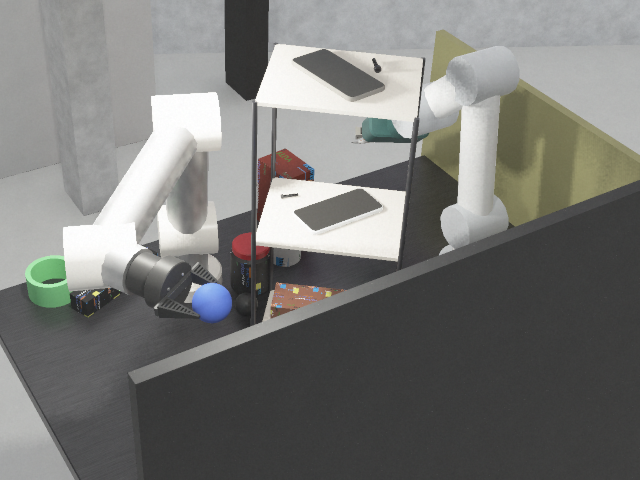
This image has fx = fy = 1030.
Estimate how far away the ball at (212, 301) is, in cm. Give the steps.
Real size ≈ 5.4 cm
Edge pixels: (212, 283), (212, 322)
Apparent size = 322 - 283 = 39 px
Distance = focal length × real size / apparent size = 1030 × 5.4 / 39 = 142.6 cm
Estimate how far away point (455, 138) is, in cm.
224.4
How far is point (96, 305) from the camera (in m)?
1.876
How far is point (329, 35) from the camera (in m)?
4.519
